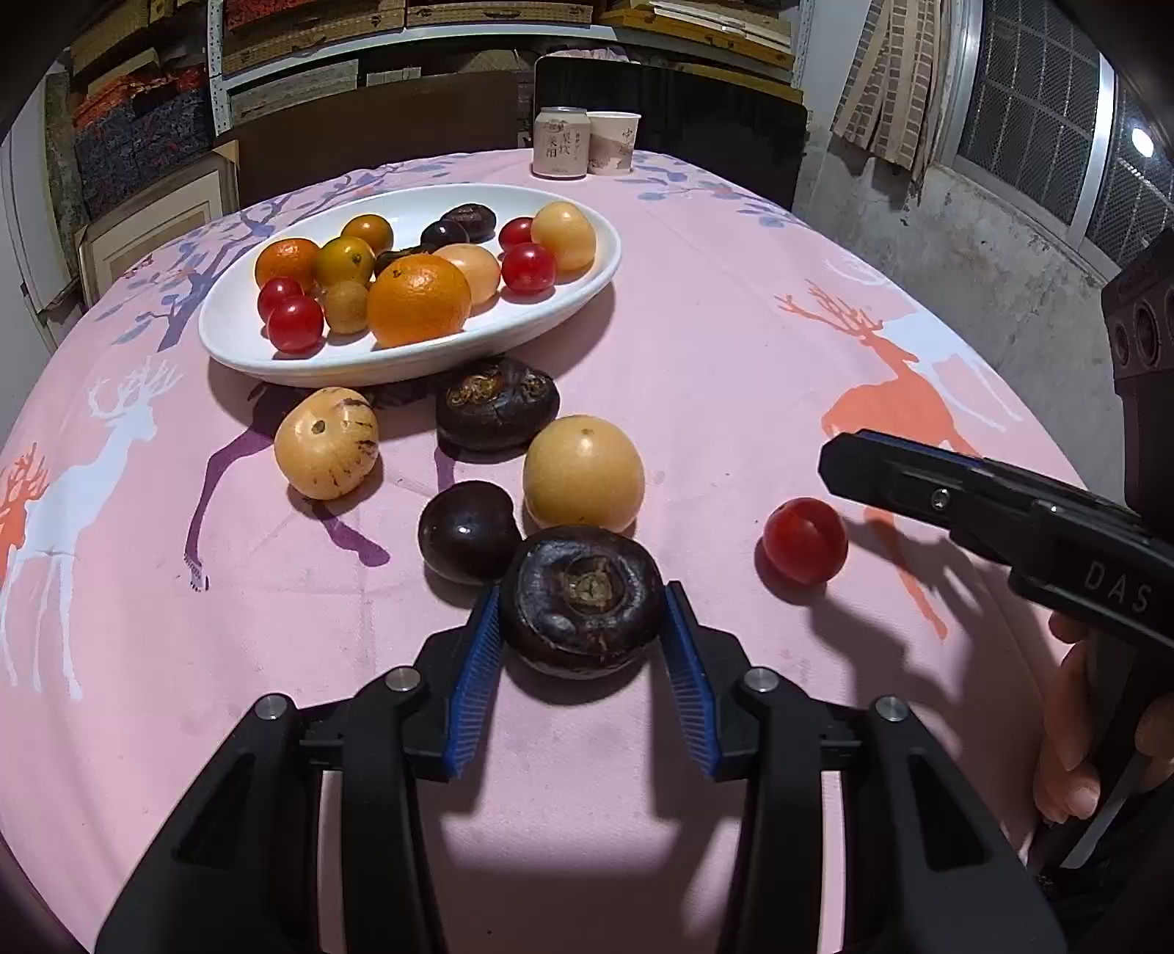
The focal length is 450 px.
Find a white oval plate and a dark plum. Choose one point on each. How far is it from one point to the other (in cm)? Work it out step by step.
White oval plate: at (235, 331), depth ≈ 19.2 cm
Dark plum: at (468, 533), depth ≈ 12.3 cm
Offset across the image ≈ 19.4 cm
Depth offset = 19.2 - 12.3 = 6.9 cm
Straight-line distance = √(offset across the image² + depth offset²) = √(19.4² + 6.9²) = 20.6 cm
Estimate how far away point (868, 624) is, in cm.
13.4
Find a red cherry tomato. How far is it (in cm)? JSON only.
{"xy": [806, 540], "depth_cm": 12.8}
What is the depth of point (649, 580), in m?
0.11
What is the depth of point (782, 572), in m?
0.14
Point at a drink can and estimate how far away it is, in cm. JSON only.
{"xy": [562, 141], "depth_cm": 40.2}
